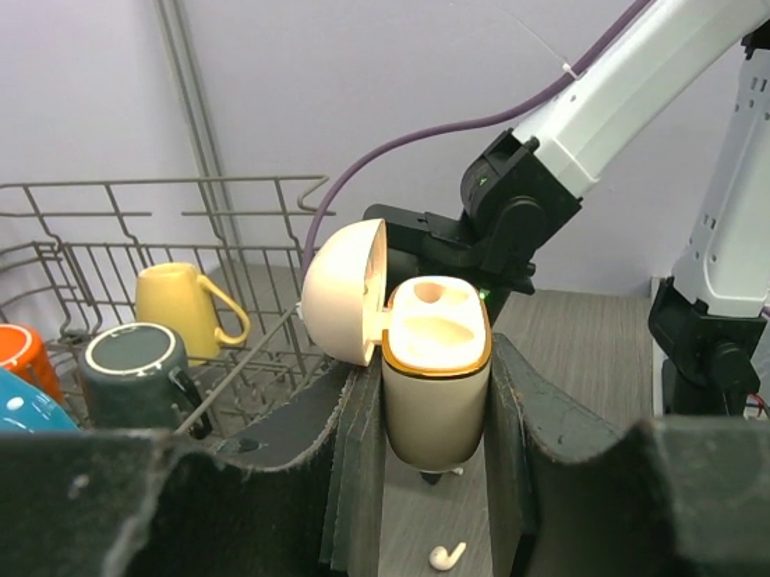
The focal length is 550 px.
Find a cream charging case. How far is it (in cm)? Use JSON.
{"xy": [433, 332], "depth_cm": 11.4}
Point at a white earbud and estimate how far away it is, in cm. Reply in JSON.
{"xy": [441, 559], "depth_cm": 41.0}
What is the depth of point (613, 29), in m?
0.36
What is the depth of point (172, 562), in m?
0.04
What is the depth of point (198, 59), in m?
0.86
